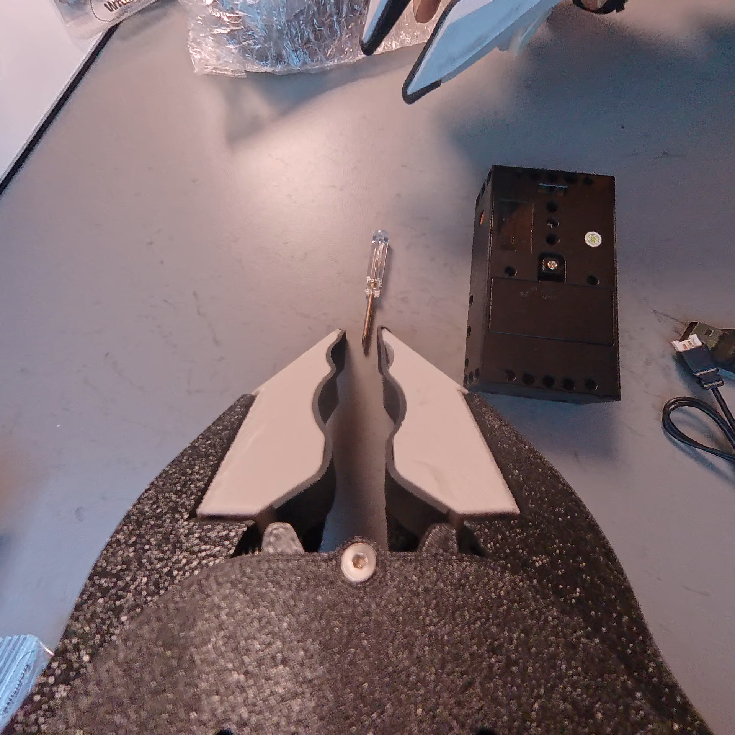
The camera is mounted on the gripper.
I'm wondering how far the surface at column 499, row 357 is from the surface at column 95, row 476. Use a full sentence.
The straight-line distance between the surface at column 95, row 476 and the surface at column 499, row 357 is 18.9 centimeters.

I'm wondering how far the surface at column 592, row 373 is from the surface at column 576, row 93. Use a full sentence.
The straight-line distance between the surface at column 576, row 93 and the surface at column 592, row 373 is 17.4 centimeters.

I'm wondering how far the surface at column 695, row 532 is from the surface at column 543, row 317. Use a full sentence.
The straight-line distance between the surface at column 543, row 317 and the surface at column 695, row 532 is 11.6 centimeters.

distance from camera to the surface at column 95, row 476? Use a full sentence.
The surface at column 95, row 476 has a depth from the camera of 14.2 centimeters.

